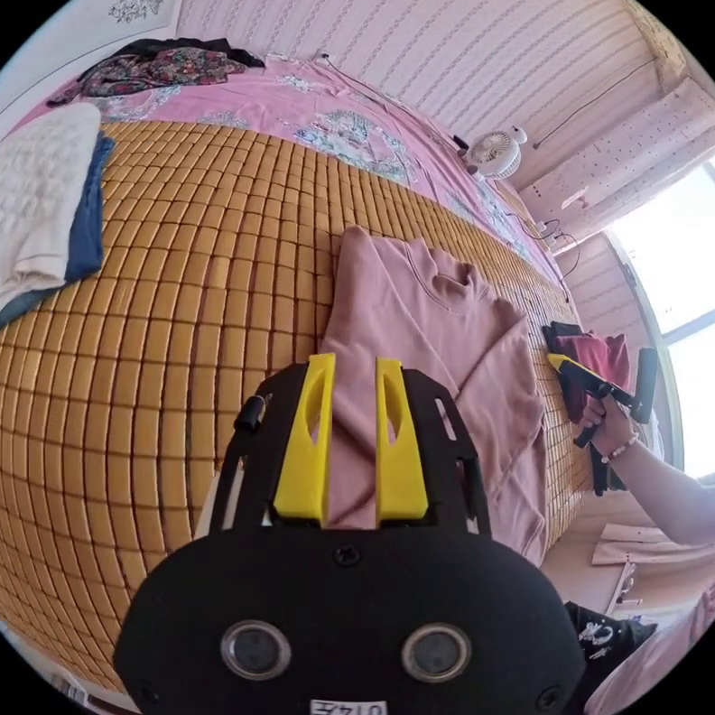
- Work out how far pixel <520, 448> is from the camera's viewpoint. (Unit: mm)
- About 354 millimetres
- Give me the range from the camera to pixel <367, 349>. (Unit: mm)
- About 265 millimetres
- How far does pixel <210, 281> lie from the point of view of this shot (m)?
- About 0.217 metres
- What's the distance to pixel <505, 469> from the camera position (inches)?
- About 12.9 inches
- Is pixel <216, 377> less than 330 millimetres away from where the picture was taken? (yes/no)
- Yes
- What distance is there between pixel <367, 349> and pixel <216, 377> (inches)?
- About 5.9 inches
